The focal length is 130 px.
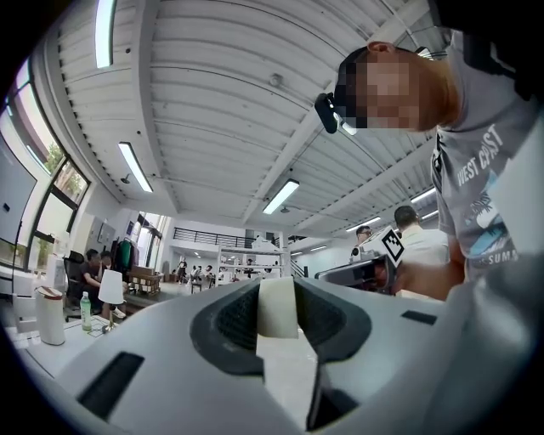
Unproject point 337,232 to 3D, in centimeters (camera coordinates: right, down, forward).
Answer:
(273.9, 65.4, 517.0)

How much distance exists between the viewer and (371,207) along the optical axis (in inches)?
133.82

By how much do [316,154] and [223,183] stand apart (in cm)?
180.2

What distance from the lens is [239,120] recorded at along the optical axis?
1.319 m

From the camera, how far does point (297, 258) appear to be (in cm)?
708.4

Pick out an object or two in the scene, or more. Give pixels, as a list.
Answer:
- food [276, 308]

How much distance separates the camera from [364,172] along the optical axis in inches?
82.61

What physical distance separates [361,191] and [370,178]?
347 mm

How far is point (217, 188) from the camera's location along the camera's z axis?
254.5 cm

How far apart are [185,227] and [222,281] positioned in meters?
4.512

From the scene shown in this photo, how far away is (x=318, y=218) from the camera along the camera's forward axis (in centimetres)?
373.6

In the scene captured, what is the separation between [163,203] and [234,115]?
326.6 cm

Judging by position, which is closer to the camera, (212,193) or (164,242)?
(212,193)

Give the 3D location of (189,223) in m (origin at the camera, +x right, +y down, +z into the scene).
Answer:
(-4.311, 0.341, 5.835)

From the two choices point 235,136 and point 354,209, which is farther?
point 354,209

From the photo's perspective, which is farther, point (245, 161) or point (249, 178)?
point (249, 178)

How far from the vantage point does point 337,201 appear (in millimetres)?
3053

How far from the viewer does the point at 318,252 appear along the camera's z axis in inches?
243.04
